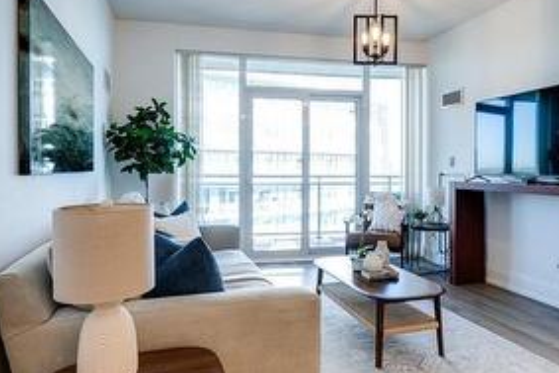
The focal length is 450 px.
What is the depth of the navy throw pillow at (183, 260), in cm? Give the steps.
Opposite edges: (150, 290), (223, 290)
True span ≈ 28.3 cm
Span in pixels = 223 − 150 = 73 px
Distance = focal length × true span ÷ span in pixels = 450 × 28.3 ÷ 73 = 174.5 cm
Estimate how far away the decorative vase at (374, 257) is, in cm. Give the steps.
Opposite edges: (378, 240), (378, 270)
True span ≈ 19.9 cm
Span in pixels = 270 − 240 = 30 px
Distance = focal length × true span ÷ span in pixels = 450 × 19.9 ÷ 30 = 298.5 cm
